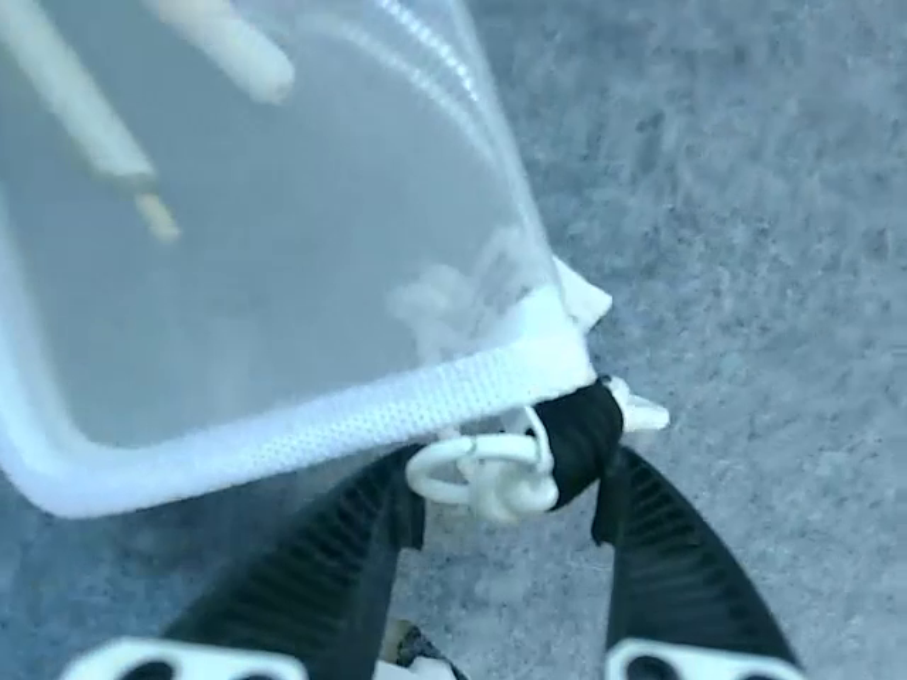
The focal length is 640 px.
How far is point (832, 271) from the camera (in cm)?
18.3
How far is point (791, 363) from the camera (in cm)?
18.7
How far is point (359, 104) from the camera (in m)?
0.161
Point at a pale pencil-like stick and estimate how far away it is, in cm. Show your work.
Location: (33, 41)
Endpoints: (69, 132), (108, 103)
Apparent span = sqrt((108 - 69)^2 + (132 - 103)^2) = 49 px
Actual span: about 1.2 cm
Depth = focal length * actual span / apparent span = 640 * 1.2 / 49 = 15.7 cm
